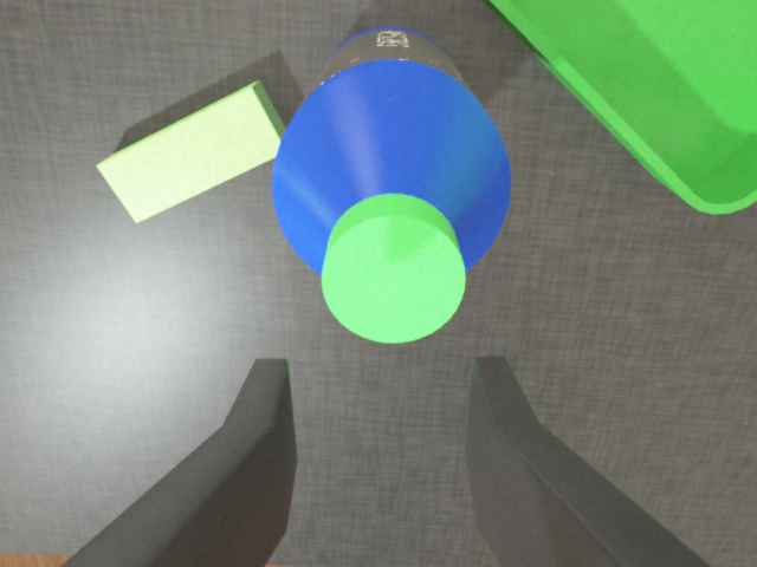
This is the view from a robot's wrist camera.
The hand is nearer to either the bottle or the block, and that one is the bottle.
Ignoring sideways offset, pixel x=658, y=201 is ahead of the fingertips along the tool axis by 8.5 in.
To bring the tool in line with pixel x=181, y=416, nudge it left.
